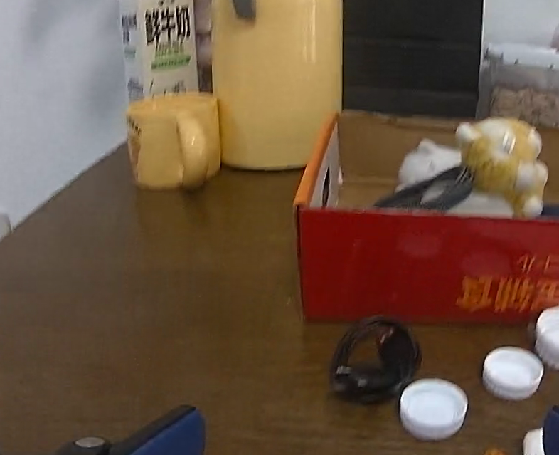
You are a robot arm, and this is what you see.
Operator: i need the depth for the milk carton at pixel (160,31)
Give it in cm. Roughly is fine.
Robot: 59 cm
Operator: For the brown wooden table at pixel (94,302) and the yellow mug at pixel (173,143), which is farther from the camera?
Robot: The yellow mug
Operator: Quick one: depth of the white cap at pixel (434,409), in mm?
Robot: 215 mm
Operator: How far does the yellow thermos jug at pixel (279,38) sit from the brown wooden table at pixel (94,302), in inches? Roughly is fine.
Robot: 12 in
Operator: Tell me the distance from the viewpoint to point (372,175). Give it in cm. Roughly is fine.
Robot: 49 cm
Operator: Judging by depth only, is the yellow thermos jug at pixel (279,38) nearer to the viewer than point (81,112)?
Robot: Yes
